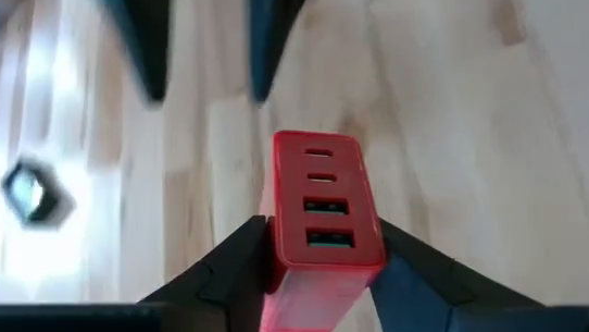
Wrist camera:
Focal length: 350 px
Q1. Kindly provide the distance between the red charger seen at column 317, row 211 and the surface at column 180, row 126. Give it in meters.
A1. 0.228 m

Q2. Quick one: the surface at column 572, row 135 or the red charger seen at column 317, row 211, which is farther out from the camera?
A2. the surface at column 572, row 135

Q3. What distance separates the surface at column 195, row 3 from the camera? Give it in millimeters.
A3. 324 mm

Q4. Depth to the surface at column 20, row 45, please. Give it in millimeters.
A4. 404 mm

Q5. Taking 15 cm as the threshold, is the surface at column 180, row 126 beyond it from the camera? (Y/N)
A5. Y

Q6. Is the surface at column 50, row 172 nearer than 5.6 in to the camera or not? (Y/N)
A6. N

